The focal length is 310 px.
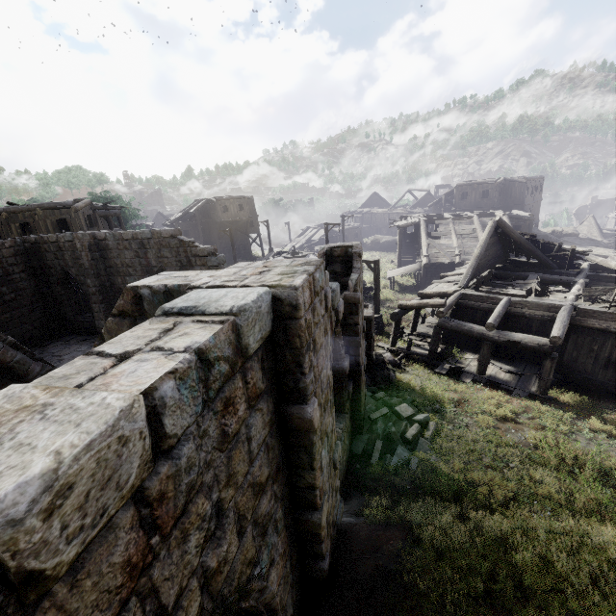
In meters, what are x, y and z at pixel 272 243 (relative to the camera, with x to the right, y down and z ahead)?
(-7.91, -14.62, 69.31)

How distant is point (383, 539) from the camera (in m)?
4.99

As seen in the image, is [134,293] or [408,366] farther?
[408,366]

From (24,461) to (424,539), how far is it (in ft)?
17.5

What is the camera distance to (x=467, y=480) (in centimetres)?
835

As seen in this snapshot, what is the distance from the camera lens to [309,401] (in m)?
3.44

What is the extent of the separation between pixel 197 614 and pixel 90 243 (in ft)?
61.0

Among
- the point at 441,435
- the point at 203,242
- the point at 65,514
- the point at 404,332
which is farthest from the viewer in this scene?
the point at 203,242

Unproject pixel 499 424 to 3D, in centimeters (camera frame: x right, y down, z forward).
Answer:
(665, 407, 1073)

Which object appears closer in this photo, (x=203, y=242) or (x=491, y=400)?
(x=491, y=400)

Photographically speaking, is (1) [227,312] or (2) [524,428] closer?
(1) [227,312]

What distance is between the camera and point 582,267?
18.2 meters

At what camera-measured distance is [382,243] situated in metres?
46.7

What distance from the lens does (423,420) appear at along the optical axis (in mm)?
10695

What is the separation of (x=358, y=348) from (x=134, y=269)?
1346 centimetres

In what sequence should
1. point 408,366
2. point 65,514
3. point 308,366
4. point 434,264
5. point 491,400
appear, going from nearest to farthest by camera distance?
point 65,514 < point 308,366 < point 491,400 < point 408,366 < point 434,264

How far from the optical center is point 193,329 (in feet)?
7.44

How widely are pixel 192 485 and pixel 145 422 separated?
28.8 inches

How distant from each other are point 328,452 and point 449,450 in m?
6.88

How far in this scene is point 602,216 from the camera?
74812 mm

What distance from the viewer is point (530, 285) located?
52.0ft

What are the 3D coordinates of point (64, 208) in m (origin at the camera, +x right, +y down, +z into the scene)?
(-17.07, -6.97, 21.55)

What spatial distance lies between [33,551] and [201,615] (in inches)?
64.7
